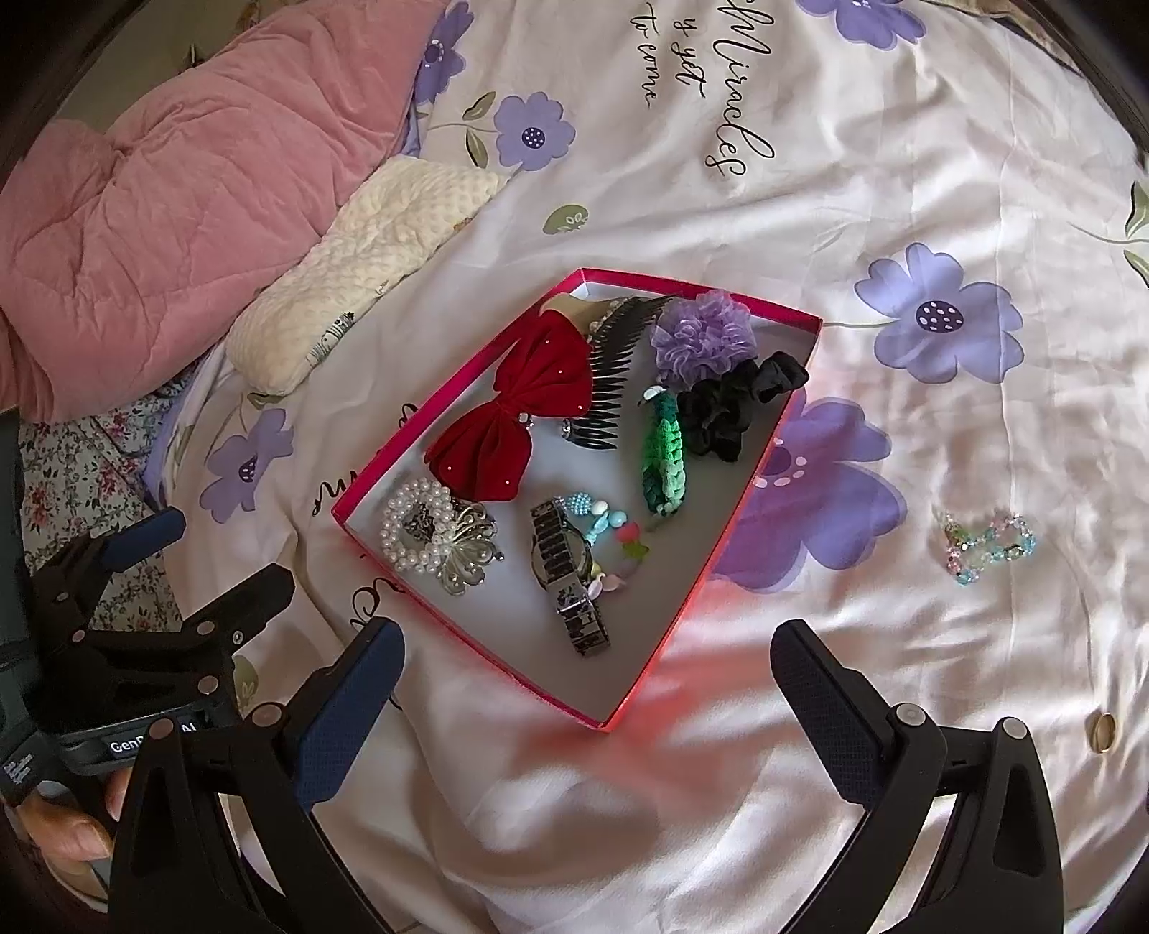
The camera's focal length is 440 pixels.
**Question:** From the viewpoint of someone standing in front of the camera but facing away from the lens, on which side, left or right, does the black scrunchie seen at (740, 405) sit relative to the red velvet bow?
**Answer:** right

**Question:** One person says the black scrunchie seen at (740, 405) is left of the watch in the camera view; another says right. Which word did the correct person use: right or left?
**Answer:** right

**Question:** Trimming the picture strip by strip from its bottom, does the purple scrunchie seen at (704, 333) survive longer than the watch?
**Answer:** yes

